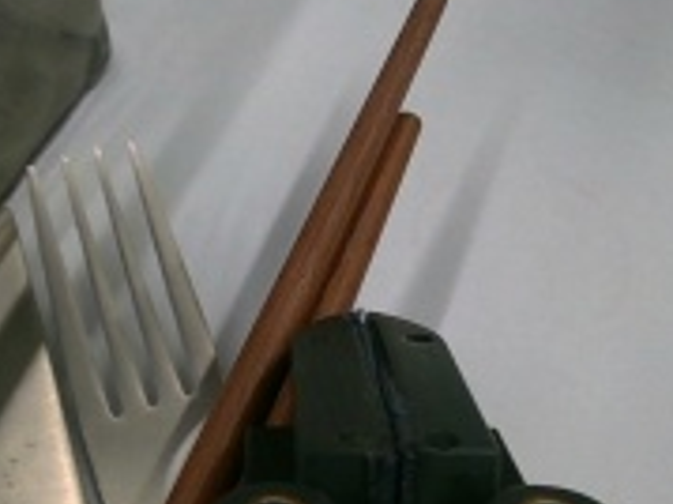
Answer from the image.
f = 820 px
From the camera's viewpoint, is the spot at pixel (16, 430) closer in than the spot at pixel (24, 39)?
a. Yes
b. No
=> a.
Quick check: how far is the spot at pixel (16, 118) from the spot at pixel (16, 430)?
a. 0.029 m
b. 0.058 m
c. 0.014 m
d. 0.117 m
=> b.
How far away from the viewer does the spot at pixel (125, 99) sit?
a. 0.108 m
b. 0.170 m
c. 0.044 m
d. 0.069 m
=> b.
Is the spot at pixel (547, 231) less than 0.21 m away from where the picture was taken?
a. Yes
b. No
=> a.
